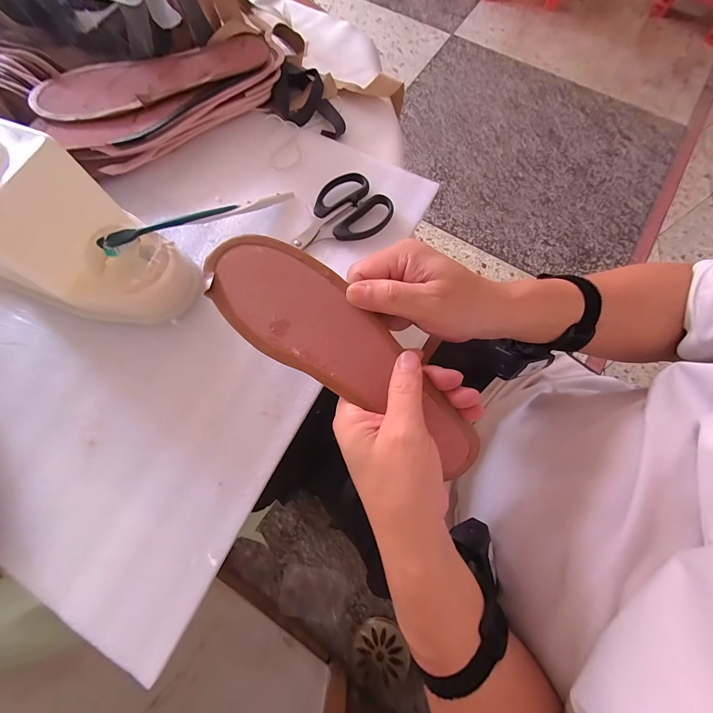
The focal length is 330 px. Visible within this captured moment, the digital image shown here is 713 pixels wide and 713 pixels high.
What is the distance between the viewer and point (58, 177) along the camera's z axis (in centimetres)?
25.8

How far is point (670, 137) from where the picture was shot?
4.311 feet

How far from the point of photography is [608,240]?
116.8 cm

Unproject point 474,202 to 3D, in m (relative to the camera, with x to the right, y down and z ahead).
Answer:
(0.432, -0.568, 1.225)

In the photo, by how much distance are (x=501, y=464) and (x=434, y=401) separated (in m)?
0.131

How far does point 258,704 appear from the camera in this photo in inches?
21.97

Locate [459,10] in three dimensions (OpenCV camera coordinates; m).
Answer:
(0.484, -1.630, 1.572)

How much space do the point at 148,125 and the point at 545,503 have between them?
0.527m

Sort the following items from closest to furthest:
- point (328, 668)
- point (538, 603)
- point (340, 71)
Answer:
point (538, 603), point (340, 71), point (328, 668)

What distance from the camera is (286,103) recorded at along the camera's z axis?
427 mm

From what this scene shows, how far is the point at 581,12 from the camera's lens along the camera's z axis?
5.019ft

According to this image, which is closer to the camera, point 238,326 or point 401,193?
point 238,326

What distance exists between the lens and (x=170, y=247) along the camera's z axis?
295 mm

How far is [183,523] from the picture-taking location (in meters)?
0.267

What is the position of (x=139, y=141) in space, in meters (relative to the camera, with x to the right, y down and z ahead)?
(-0.231, -0.228, 0.354)

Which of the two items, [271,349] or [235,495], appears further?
[235,495]

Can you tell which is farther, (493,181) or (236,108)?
(493,181)

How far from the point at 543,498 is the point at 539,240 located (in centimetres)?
115.2

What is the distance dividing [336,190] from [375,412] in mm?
259

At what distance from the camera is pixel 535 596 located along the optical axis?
0.872 feet

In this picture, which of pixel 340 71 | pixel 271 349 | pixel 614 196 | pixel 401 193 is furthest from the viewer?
pixel 614 196

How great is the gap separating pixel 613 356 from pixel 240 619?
2.750 ft

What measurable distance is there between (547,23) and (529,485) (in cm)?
201.0
